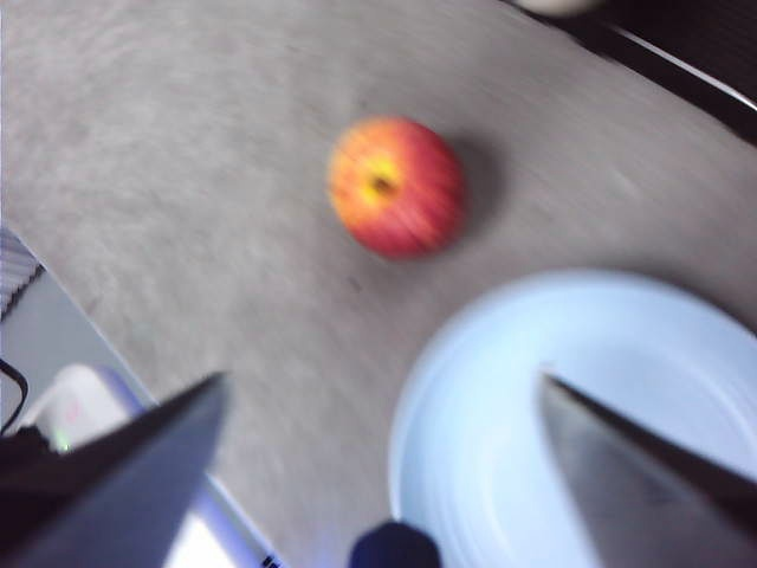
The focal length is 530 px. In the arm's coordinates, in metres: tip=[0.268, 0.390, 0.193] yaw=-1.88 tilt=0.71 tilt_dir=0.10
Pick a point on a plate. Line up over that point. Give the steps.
Plate: pixel (627, 349)
Going straight down, the gripper lands at: (484, 411)
Error right in the image ≈ 0.074 m
Error up in the image ≈ 0.031 m
Image right, in the arm's axes = (cos(yaw), sin(yaw)) = (cos(-1.88), sin(-1.88)) = (-0.304, -0.953)
Image up, in the arm's axes = (-sin(yaw), cos(yaw)) = (0.953, -0.304)
Move = error right × image right + error up × image up = 0.074 × (-0.304, -0.953) + 0.031 × (0.953, -0.304) = (0.007, -0.080) m
New position = tip + move = (0.268, 0.390) + (0.007, -0.080) = (0.275, 0.310) m
Distance to move = √(0.007² + (-0.080)²) = 0.080 m
Lined up before the move (within 0.02 m)? 0.080 ≥ 0.02, so no
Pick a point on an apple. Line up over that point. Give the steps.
Apple: pixel (398, 185)
Going straight down, the gripper lands at: (484, 411)
Error right in the image ≈ -0.033 m
Error up in the image ≈ 0.114 m
Image right, in the arm's axes = (cos(yaw), sin(yaw)) = (cos(-1.88), sin(-1.88)) = (-0.304, -0.953)
Image up, in the arm's axes = (-sin(yaw), cos(yaw)) = (0.953, -0.304)
Move = error right × image right + error up × image up = -0.033 × (-0.304, -0.953) + 0.114 × (0.953, -0.304) = (0.119, -0.003) m
New position = tip + move = (0.268, 0.390) + (0.119, -0.003) = (0.387, 0.387) m
Distance to move = √(0.119² + (-0.003)²) = 0.119 m
Lined up before the move (within 0.02 m)? 0.119 ≥ 0.02, so no
